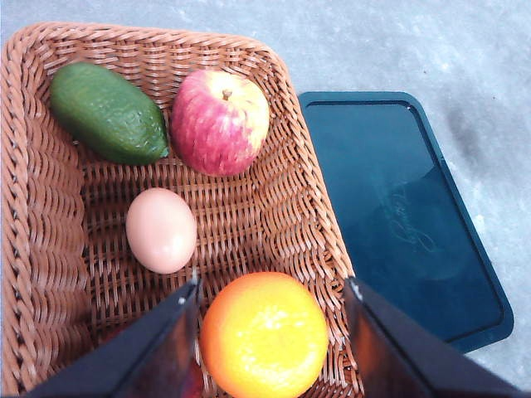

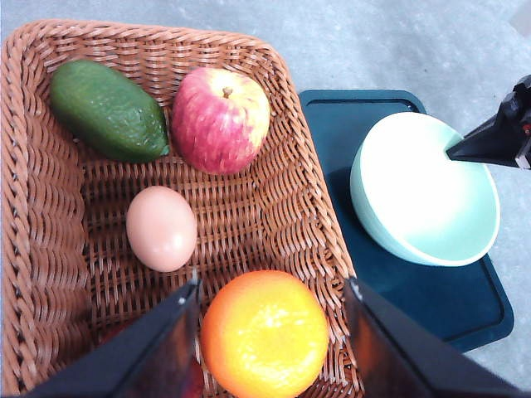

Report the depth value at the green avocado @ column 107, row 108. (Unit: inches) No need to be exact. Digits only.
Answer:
10
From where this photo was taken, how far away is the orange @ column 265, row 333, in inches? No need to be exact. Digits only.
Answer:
8
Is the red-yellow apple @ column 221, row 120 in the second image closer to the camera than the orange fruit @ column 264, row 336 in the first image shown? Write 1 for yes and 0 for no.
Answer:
0
